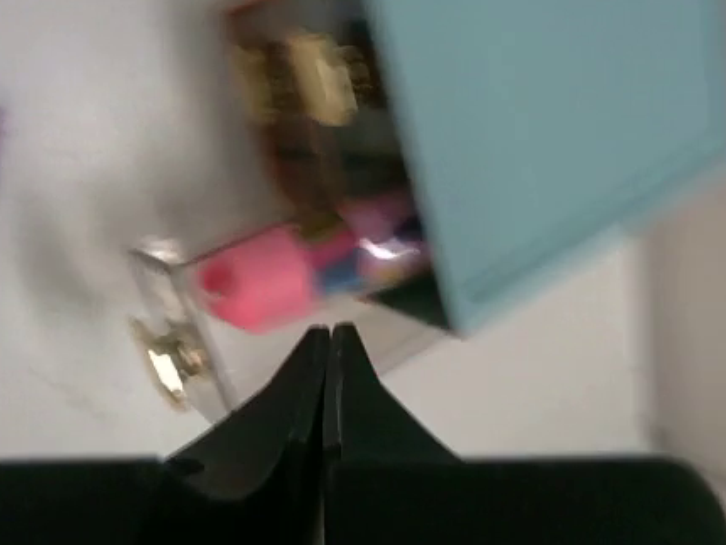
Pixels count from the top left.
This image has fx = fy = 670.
Question: Tell me how far into the scene the spot at pixel (527, 285) sits, measured from the camera. In centimetres, please. Roughly is fine. Spell it out.
Answer: Thirty-one centimetres

Question: From where this photo was taken, how far away is the spot at pixel (115, 7)? In centimetres, please. Roughly is fine. Spell it out.
Answer: Thirty-three centimetres

Question: How far off is the spot at pixel (458, 329) from the spot at pixel (115, 7)? In centimetres, please. Roughly is fine. Spell it out.
Answer: Twenty-three centimetres

Question: Camera-to-spot at pixel (571, 248) range? In centimetres, please. Roughly is fine. Spell it out.
Answer: Thirty-two centimetres

Question: Give an estimate of the distance between the spot at pixel (527, 285) and the spot at pixel (102, 27). In centimetres, please. Roughly is fine. Spell it out.
Answer: Twenty-four centimetres

Question: what depth is the spot at pixel (102, 27) at
In centimetres, please. Roughly is fine. Spell it out.
Answer: Thirty-three centimetres

Question: Distance of the spot at pixel (269, 129) from the lens? In centimetres, please. Roughly is fine. Spell it out.
Answer: Thirty-five centimetres

Question: Depth estimate for the spot at pixel (458, 329), please. In centimetres, please. Roughly is fine. Spell it out.
Answer: Twenty-nine centimetres

